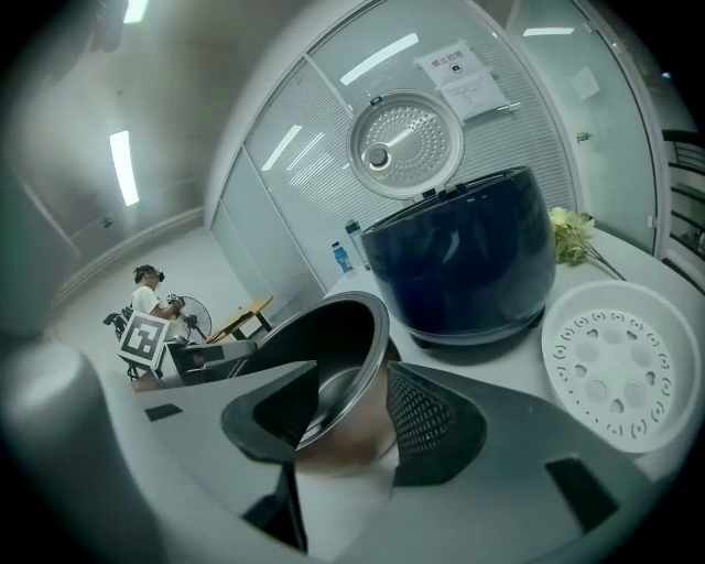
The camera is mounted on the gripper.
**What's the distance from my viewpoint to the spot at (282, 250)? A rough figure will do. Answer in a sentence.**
From the lens, the spot at (282, 250) is about 1834 mm away.

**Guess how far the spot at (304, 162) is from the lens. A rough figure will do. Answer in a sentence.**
The spot at (304, 162) lies at roughly 1145 mm from the camera.

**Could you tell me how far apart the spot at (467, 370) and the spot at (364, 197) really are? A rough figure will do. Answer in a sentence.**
From the spot at (467, 370) to the spot at (364, 197) it is 1155 mm.

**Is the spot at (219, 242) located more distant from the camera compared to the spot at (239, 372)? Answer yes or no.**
Yes.

